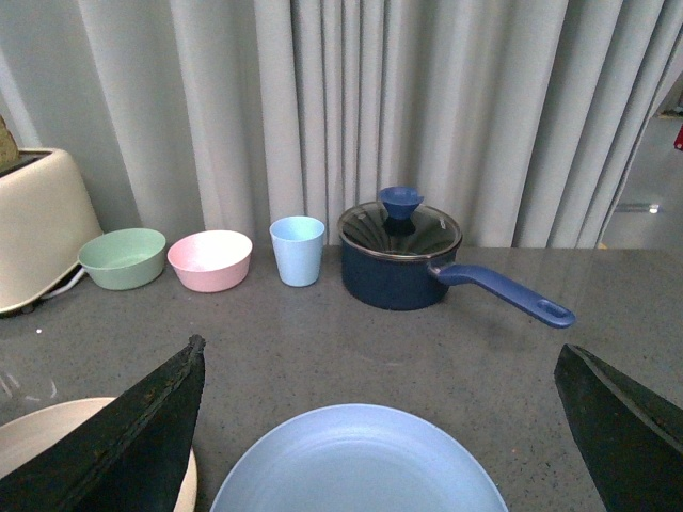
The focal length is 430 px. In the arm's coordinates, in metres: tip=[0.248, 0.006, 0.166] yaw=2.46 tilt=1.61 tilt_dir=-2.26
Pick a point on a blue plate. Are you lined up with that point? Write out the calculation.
Blue plate: pixel (359, 465)
Going straight down, the gripper lands: below the picture
Offset right in the picture ~ 0.001 m
Offset up in the picture ~ 0.163 m
Picture right, in the arm's axes = (cos(yaw), sin(yaw)) = (cos(2.46), sin(2.46)) = (-0.777, 0.630)
Picture up, in the arm's axes = (-sin(yaw), cos(yaw)) = (-0.630, -0.777)
Move = offset right * picture right + offset up * picture up = 0.001 * (-0.777, 0.630) + 0.163 * (-0.630, -0.777) = (-0.103, -0.126) m
Goal = tip + move = (0.248, 0.006) + (-0.103, -0.126) = (0.145, -0.120) m
Distance to move = sqrt((-0.103)**2 + (-0.126)**2) = 0.163 m
Lined up (within 0.02 m)? 0.163 >= 0.02, so no
